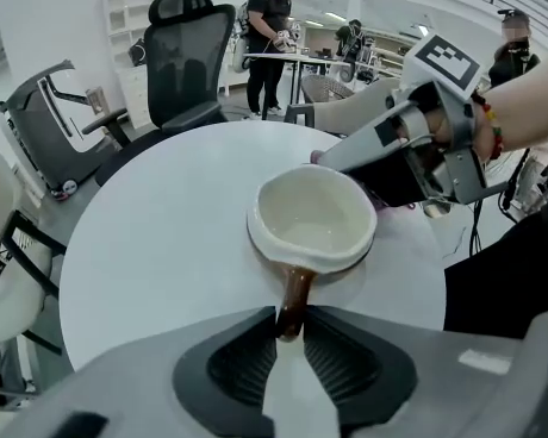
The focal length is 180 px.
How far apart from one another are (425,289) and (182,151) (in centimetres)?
41.7

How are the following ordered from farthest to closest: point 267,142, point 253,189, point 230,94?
point 230,94, point 267,142, point 253,189

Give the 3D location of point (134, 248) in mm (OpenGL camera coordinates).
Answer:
(-168, -34, -186)

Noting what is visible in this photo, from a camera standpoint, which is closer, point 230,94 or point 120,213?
point 120,213

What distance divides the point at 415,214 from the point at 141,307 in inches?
14.45

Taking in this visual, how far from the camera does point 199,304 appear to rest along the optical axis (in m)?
0.156

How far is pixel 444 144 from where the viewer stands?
12.2 centimetres

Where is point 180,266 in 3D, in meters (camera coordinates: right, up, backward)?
(-0.100, -0.050, -0.179)

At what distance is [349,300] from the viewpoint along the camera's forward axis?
159 mm

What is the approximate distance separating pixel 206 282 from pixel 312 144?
0.294m

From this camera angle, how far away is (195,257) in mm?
186

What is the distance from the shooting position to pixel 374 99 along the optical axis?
51.4cm

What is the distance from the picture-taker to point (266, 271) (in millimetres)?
179

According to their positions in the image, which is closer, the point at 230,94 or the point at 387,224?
the point at 387,224

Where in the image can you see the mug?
[311, 217]

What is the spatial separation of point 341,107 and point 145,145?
89.8 cm

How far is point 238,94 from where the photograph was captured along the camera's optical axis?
9.013 ft

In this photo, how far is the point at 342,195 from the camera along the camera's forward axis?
140mm
